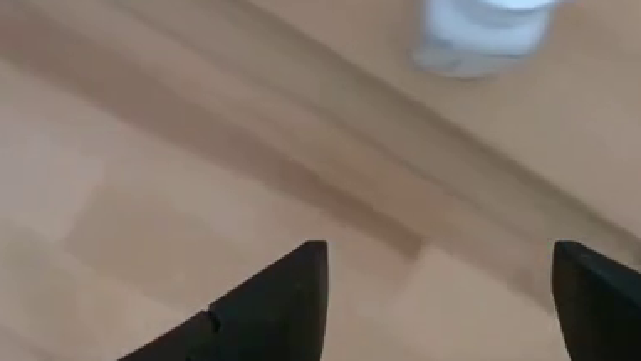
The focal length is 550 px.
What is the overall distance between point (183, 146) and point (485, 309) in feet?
0.56

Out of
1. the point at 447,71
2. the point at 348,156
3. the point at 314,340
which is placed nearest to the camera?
the point at 314,340

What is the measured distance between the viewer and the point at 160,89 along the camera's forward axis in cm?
27.5

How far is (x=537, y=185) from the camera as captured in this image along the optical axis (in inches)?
10.41

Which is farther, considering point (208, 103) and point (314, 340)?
point (208, 103)

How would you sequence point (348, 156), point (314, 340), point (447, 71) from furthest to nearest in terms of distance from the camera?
1. point (348, 156)
2. point (447, 71)
3. point (314, 340)

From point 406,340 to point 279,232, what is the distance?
0.08 metres

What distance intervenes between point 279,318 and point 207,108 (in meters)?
0.21

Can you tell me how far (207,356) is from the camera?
6.4 cm

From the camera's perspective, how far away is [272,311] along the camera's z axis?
0.08 metres

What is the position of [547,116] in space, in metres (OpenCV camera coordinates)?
(0.097, -0.027, 0.220)

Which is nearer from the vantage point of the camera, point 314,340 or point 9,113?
point 314,340

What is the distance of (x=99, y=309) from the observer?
0.911 ft

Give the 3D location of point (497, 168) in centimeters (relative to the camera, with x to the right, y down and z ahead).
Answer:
(9.0, -0.6, 26.5)

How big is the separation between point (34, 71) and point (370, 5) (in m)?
0.17

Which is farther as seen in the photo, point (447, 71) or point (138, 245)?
point (138, 245)

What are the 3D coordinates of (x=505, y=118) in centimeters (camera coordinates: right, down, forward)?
(7.9, -2.6, 22.1)

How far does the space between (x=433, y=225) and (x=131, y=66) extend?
0.17m

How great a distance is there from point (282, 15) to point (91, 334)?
178 millimetres

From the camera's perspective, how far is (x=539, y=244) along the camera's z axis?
26.5 centimetres

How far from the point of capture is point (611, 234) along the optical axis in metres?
0.26

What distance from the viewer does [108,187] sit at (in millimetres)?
277

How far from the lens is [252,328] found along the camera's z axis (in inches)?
2.78
